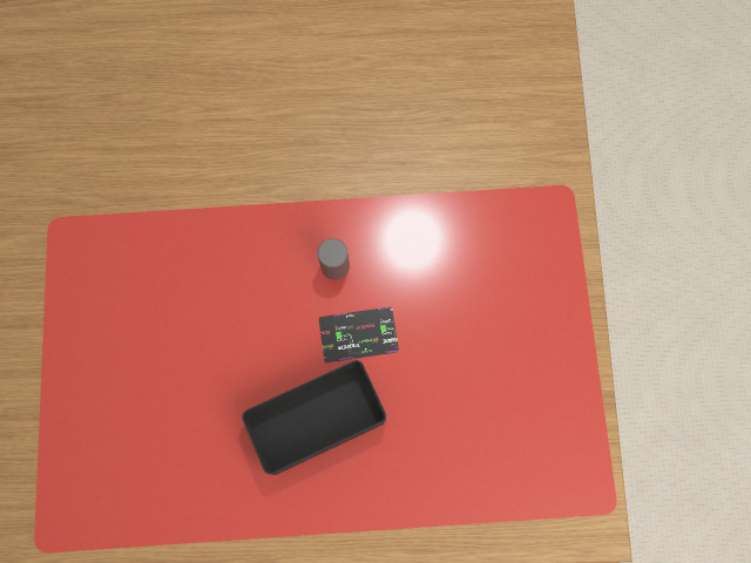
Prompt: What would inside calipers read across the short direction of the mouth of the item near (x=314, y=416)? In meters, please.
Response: 0.07 m

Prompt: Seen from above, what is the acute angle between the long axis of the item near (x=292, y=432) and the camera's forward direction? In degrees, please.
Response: 66 deg

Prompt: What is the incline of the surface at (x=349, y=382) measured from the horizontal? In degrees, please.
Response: 0 deg

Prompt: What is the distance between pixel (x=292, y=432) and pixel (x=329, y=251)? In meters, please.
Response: 0.20 m

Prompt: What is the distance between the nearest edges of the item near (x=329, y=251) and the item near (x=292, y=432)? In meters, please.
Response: 0.10 m

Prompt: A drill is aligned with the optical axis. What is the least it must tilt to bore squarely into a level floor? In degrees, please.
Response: 15 deg

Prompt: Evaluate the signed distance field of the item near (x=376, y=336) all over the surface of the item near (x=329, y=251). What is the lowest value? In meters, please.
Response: 0.04 m

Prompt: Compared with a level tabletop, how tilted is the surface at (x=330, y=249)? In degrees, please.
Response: 0 deg

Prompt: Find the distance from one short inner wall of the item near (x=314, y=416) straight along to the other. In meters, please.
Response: 0.14 m

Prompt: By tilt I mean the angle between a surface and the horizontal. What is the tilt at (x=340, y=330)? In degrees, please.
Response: 0 deg

